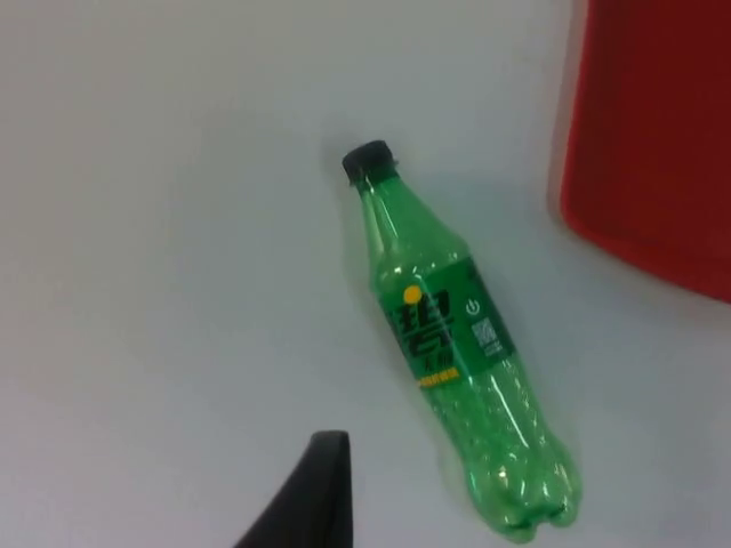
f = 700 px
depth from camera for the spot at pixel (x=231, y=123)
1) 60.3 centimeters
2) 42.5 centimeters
2
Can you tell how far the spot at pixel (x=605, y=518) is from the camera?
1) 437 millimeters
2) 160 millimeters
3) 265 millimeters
1
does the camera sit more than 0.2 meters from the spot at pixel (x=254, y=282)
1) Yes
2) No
1
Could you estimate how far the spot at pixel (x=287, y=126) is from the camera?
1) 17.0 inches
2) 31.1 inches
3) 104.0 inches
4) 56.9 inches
1
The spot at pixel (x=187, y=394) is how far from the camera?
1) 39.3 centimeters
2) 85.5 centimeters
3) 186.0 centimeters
1
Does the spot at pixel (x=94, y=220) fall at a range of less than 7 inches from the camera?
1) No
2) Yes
1
